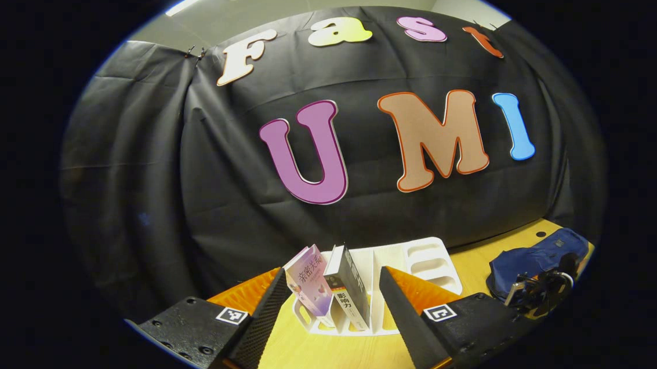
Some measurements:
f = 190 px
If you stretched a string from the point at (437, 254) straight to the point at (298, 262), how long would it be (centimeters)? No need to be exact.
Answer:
~35 cm.
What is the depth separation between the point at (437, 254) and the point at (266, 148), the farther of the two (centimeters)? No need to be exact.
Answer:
~24 cm.
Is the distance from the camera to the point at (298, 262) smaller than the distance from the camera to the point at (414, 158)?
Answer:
Yes.
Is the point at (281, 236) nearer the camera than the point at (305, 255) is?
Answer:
No.
